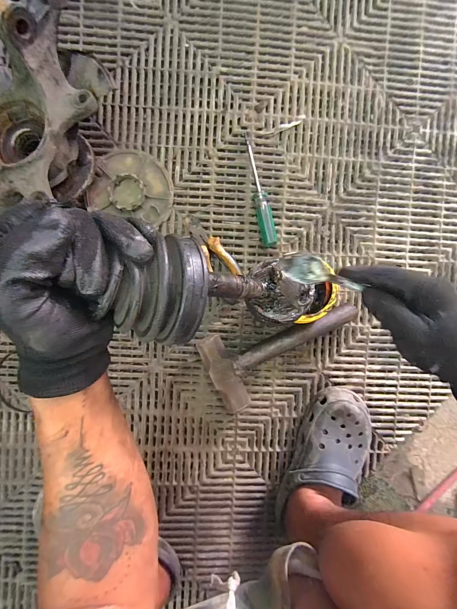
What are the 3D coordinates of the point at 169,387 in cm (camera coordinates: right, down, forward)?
(-10.0, 14.1, 49.3)

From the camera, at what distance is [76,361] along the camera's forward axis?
0.21m

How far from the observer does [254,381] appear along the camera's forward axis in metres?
0.50

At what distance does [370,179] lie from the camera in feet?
1.63

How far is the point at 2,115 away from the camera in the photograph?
1.210ft

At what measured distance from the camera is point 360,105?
48.9 centimetres

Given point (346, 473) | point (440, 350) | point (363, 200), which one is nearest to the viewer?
point (440, 350)

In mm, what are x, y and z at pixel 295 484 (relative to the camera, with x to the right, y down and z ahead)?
(103, 278, 449)

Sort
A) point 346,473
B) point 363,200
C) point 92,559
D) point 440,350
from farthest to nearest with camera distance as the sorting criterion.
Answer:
point 363,200, point 346,473, point 440,350, point 92,559

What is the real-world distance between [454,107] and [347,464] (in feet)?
2.04

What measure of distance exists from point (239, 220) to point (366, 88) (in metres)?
0.31

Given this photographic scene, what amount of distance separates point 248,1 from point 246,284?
19.41 inches

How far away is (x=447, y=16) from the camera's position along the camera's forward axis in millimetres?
482

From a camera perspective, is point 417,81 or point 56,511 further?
point 417,81

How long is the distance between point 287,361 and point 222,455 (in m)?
0.19

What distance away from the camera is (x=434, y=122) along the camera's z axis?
49.7 cm

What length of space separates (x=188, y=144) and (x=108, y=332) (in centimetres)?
38.4

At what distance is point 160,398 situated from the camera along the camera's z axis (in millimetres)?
493

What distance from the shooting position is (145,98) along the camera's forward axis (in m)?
0.47

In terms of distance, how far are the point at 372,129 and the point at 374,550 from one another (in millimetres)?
569

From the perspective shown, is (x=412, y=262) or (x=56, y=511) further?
(x=412, y=262)

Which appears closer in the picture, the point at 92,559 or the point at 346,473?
the point at 92,559

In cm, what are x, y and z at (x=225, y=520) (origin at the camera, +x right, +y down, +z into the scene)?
(-0.4, 37.0, 49.7)
